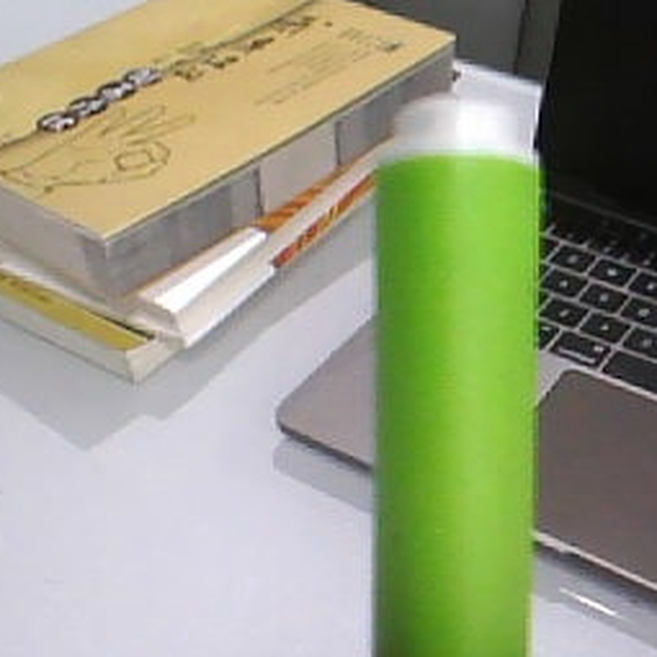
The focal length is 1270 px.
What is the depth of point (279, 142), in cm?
51.3
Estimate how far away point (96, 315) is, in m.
0.512
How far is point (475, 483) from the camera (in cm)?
10.4
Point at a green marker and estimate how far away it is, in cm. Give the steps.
Location: (462, 168)
Edge pixels: (374, 583), (529, 584)
Span in pixels = sqrt((529 - 374)^2 + (584 - 583)^2) = 155 px
Real span: about 1.3 cm
Depth = focal length * real span / span in pixels = 1270 * 1.3 / 155 = 10.7 cm
